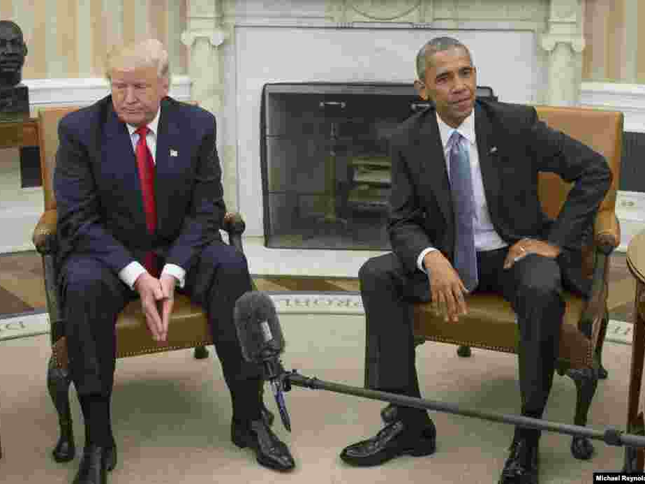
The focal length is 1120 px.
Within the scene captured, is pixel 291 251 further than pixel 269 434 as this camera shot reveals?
Yes

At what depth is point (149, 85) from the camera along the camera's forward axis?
3.22m

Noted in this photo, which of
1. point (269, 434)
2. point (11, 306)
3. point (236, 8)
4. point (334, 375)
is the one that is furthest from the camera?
point (236, 8)

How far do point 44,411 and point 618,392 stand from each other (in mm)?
1875

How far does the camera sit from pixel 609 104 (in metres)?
5.43

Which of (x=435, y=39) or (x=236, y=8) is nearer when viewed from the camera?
(x=435, y=39)

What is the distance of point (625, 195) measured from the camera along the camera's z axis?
5497mm

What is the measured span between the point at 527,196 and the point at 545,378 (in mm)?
582

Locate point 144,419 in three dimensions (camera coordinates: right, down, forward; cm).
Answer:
(-56, 56, 351)

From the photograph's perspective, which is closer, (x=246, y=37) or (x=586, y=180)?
(x=586, y=180)

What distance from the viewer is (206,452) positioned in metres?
3.25

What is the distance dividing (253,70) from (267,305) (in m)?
4.27

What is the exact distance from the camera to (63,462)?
320 cm

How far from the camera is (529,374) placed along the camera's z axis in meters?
2.99

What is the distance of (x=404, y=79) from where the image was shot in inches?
218

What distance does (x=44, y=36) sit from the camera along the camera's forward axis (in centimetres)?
549

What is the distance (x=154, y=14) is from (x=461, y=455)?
127 inches

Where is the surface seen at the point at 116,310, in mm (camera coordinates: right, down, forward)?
(-580, 192, 3146)

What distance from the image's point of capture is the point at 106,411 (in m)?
3.10

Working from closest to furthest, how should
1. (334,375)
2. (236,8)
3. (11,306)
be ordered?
(334,375) < (11,306) < (236,8)

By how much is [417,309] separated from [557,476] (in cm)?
60

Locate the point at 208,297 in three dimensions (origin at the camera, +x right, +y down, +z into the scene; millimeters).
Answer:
(-328, 158, 3212)

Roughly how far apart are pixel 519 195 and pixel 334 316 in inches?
56.5
